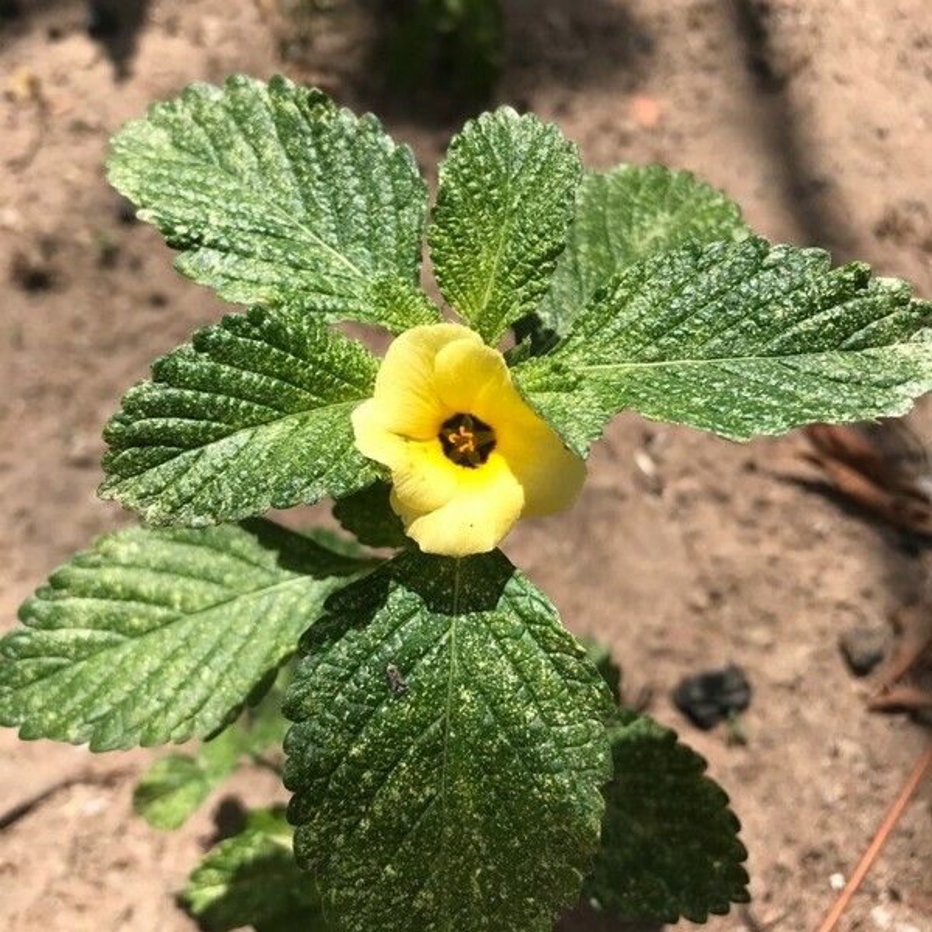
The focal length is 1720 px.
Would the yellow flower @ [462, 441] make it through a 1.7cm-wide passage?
No.
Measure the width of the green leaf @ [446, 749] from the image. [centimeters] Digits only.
5.2
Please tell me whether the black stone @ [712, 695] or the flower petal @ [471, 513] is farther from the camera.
black stone
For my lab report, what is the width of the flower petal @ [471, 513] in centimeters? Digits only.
1.9
